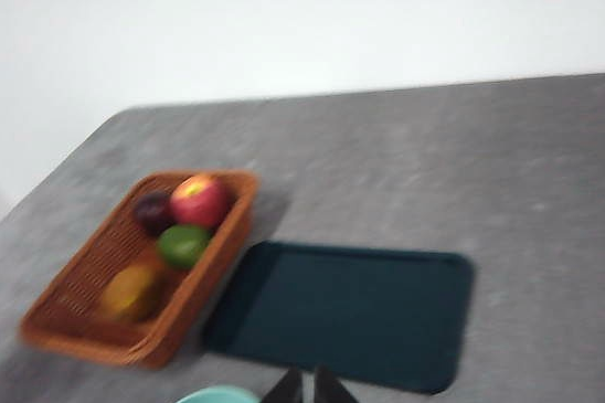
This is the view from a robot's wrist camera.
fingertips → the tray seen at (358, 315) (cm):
38
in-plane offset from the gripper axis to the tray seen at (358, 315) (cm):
right by 5, down by 16
